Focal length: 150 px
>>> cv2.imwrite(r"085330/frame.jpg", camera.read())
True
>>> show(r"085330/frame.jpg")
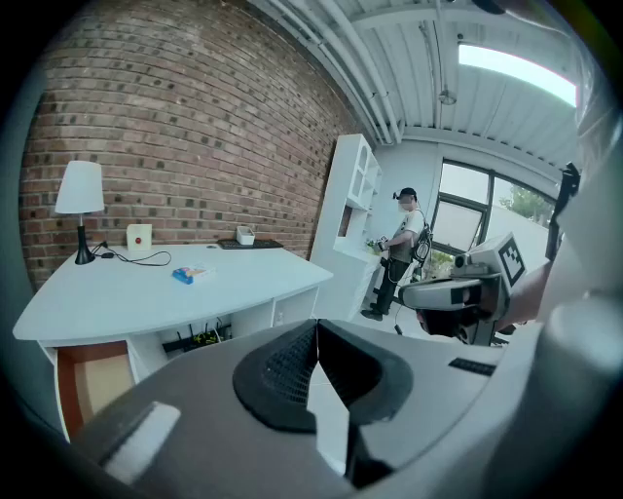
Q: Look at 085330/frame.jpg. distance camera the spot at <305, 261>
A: around 0.908 m
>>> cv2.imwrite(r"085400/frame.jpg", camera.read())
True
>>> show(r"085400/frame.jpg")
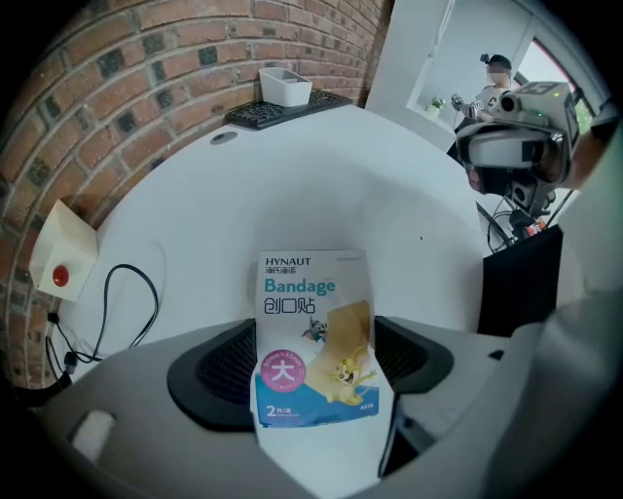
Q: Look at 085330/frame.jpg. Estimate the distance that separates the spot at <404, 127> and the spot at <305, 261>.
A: around 2.840 m
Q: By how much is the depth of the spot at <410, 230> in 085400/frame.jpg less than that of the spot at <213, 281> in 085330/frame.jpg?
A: 0.275 m
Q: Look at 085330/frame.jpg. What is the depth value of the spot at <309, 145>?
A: around 1.154 m
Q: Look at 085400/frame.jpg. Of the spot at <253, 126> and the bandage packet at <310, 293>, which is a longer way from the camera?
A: the spot at <253, 126>
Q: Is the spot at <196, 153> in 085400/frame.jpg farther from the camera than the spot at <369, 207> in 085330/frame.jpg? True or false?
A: false
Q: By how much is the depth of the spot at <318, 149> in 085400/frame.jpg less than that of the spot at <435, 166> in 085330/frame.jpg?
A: 1.552 m
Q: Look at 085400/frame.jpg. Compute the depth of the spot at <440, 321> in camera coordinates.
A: around 0.129 m
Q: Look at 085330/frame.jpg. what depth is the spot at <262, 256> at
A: around 0.806 m
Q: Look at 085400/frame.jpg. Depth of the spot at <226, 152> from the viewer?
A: around 0.209 m
